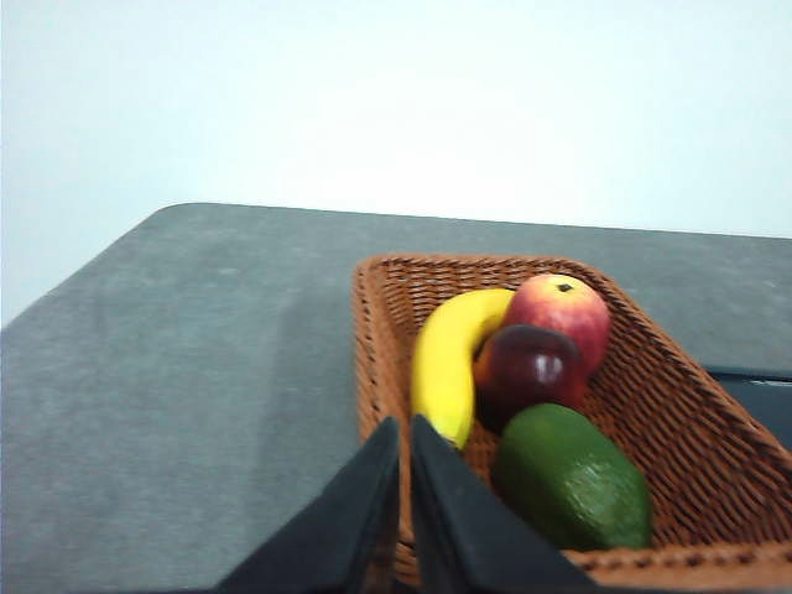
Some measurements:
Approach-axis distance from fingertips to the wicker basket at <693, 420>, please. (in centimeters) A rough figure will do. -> 15 cm more.
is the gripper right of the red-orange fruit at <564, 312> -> nope
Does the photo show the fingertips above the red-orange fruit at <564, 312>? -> Nope.
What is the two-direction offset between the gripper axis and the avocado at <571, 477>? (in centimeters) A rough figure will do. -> The alignment correction needed for the avocado at <571, 477> in the gripper's own frame is 7 cm to the right and 9 cm down.
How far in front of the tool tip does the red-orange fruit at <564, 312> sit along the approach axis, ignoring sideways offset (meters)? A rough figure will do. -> 0.22 m ahead.
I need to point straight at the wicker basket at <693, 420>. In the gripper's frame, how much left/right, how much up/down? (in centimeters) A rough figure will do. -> The alignment correction needed for the wicker basket at <693, 420> in the gripper's own frame is 15 cm to the right and 9 cm down.
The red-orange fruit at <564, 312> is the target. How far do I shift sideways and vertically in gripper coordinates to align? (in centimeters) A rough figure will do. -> Shift 10 cm to the right and 6 cm down.
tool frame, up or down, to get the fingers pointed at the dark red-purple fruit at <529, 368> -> You'd move down.
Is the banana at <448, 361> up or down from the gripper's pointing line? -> In the gripper's own frame, the vertical direction toward the banana at <448, 361> is down.
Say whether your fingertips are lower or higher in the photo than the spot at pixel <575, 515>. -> The fingertips are higher in the photo.
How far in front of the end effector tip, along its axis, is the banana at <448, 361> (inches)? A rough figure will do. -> Close to 7 in.
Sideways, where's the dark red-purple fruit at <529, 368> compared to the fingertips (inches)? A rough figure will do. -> Just about 3 in to the right.
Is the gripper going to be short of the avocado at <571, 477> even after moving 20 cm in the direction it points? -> nope
